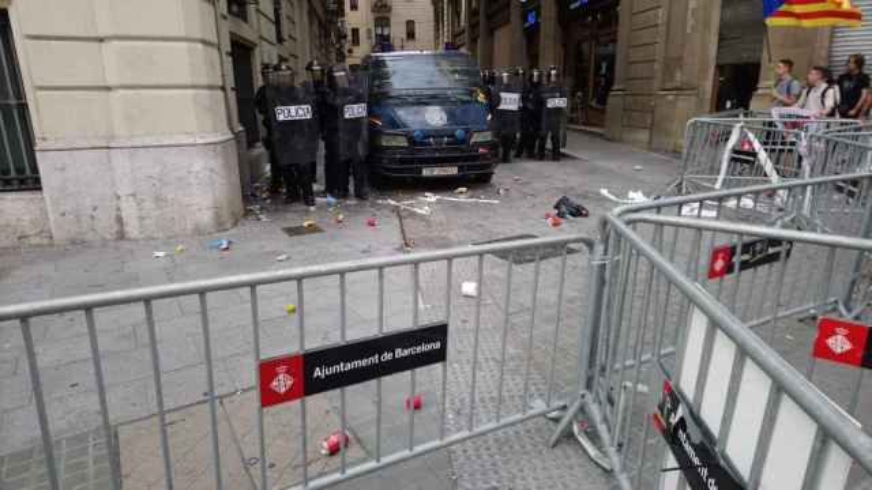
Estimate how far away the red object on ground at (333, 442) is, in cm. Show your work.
Endpoints: (322, 453), (347, 433)
Physical size ~ 16.4 cm
Size in pixels = sqrt((347 - 322)**2 + (453 - 433)**2) = 32 px
Focal length ~ 560 px
Depth = focal length * physical size / size in pixels = 560 * 16.4 / 32 = 287.0 cm
